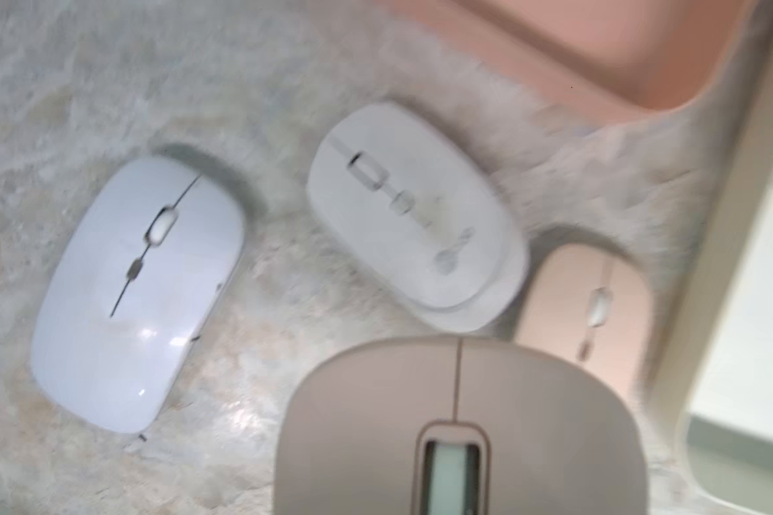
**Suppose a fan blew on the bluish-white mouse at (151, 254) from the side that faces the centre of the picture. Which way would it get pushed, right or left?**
left

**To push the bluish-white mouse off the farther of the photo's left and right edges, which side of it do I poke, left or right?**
left

